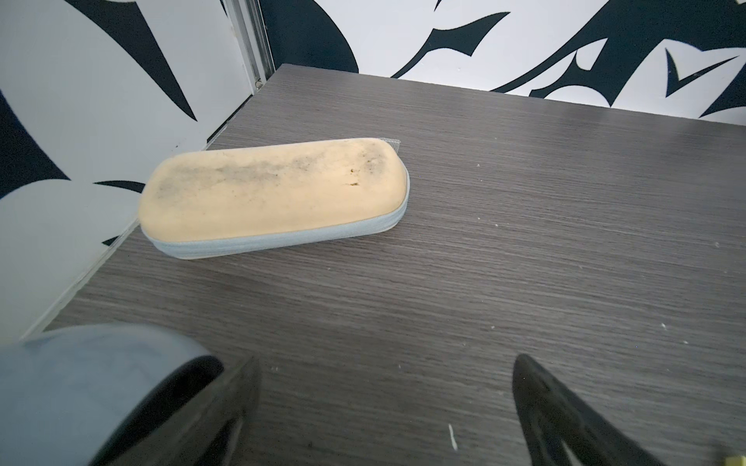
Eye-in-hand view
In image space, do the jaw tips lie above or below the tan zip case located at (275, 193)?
below
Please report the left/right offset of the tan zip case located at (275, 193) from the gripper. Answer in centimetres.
6.8 to the left
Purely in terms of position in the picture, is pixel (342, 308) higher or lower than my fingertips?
higher
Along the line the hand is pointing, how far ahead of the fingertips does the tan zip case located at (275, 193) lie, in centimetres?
9.8
